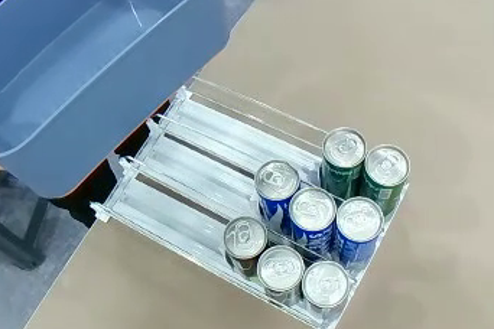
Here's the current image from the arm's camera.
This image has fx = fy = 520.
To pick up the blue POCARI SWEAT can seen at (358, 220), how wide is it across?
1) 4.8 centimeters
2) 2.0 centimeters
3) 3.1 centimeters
1

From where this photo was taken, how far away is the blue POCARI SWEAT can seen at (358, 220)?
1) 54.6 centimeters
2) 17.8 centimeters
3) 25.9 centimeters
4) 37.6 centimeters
1

